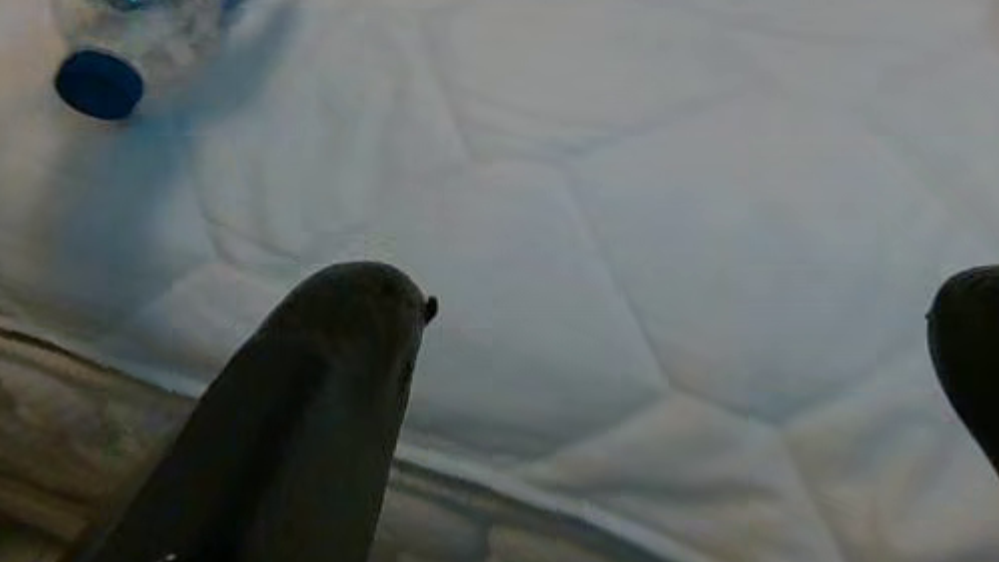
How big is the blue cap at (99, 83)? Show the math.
True size ≈ 2.7 cm
Edge pixels: (84, 114), (113, 57)
Size in pixels = √((113 - 84)² + (114 - 57)²) = 64 px
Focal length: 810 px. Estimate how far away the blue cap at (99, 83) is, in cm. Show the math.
Depth = focal length × true size / size in pixels = 810 × 2.7 / 64 = 34.2 cm
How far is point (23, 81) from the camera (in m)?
0.369
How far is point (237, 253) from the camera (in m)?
0.316
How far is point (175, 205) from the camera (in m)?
0.329
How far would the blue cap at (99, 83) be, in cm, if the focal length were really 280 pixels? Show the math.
Depth = focal length × true size / size in pixels = 280 × 2.7 / 64 = 11.8 cm
